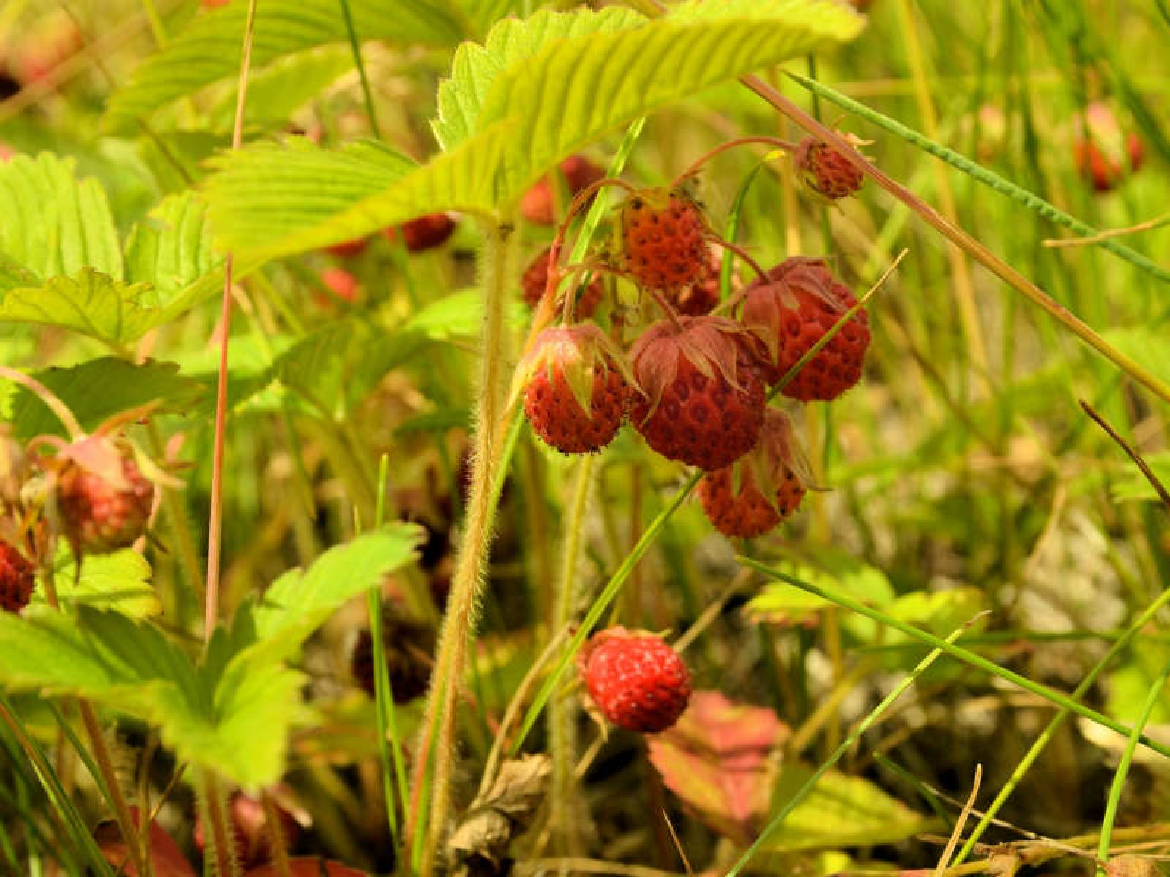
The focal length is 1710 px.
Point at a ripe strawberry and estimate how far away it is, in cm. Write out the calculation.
Location: (699, 390)
Endpoints: (686, 317), (712, 468)
Size in the image = sqrt((712 - 686)^2 + (468 - 317)^2) = 153 px
Real size ≈ 1.3 cm
Distance = focal length * real size / size in the image = 1710 * 1.3 / 153 = 14.5 cm
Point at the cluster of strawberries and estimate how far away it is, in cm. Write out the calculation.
Location: (698, 351)
Endpoints: (528, 412), (853, 295)
Size in the image = sqrt((853 - 528)^2 + (412 - 295)^2) = 345 px
Real size ≈ 3.1 cm
Distance = focal length * real size / size in the image = 1710 * 3.1 / 345 = 15.4 cm
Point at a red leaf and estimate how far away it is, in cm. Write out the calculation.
Location: (721, 762)
Endpoints: (698, 692), (749, 842)
Size in the image = sqrt((749 - 698)^2 + (842 - 692)^2) = 158 px
Real size ≈ 1.8 cm
Distance = focal length * real size / size in the image = 1710 * 1.8 / 158 = 19.5 cm
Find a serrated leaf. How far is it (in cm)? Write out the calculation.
Location: (840, 813)
Endpoints: (772, 806), (941, 823)
Size in the image = sqrt((941 - 772)^2 + (823 - 806)^2) = 170 px
Real size ≈ 1.9 cm
Distance = focal length * real size / size in the image = 1710 * 1.9 / 170 = 19.1 cm
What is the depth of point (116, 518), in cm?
12.8
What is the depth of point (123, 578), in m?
0.149
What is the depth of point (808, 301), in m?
0.156
